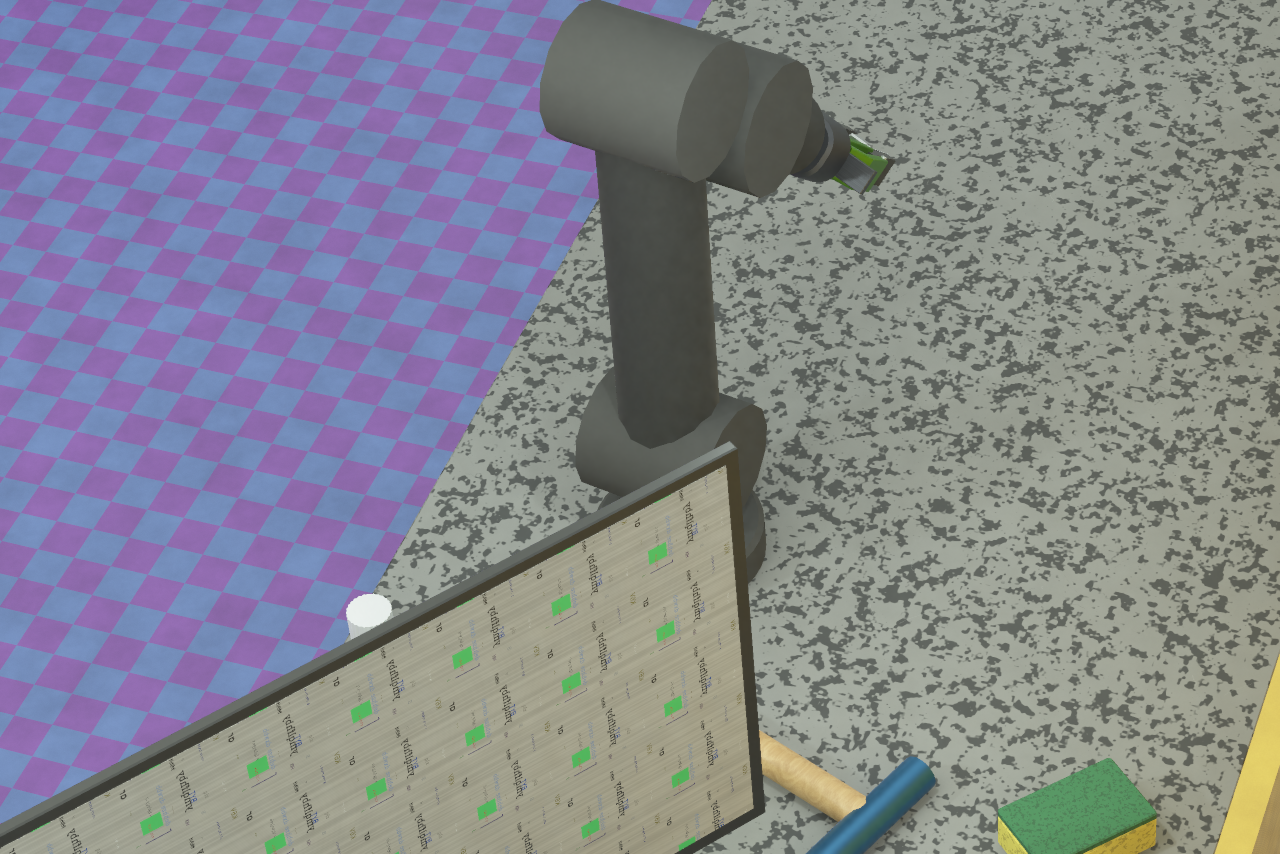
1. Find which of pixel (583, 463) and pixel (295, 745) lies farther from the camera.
pixel (583, 463)
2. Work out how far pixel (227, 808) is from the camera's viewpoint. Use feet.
6.4
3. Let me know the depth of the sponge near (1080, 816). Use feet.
7.8
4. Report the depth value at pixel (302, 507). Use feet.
12.0
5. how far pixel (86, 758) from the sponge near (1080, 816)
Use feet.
4.4
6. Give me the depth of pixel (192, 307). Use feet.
12.7
